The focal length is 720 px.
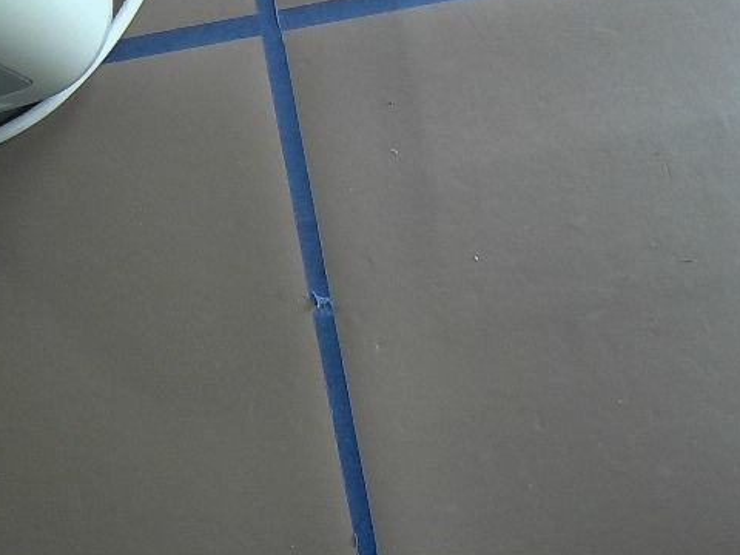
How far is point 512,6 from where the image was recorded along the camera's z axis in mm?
340

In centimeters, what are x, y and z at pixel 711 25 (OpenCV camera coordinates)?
(16.0, -11.9, 34.7)

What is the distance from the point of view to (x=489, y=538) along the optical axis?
35.6cm

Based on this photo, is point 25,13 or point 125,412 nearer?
point 25,13

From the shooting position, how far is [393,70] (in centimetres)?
33.9

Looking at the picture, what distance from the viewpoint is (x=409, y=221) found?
1.129 feet

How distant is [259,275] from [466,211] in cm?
10.3

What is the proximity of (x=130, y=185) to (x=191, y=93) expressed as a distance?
53 mm

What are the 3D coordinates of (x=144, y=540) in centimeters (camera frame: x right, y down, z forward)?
(-11.1, 12.9, 34.6)

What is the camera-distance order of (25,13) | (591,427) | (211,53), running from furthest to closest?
(591,427) > (211,53) > (25,13)

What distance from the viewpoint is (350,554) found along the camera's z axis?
1.156ft

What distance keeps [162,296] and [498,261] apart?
0.162 m

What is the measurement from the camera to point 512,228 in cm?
34.7

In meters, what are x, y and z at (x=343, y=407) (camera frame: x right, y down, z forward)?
(-0.013, 0.063, 0.348)

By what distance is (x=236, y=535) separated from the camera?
0.348m

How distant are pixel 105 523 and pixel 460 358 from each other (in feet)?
0.627

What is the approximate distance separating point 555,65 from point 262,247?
0.163m

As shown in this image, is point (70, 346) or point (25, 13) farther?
point (70, 346)

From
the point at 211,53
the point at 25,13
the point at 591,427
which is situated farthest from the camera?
the point at 591,427

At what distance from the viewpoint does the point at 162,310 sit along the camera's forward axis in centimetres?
33.9

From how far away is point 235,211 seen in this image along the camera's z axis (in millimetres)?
339

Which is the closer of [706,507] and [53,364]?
[53,364]

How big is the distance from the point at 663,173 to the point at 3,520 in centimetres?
36.0
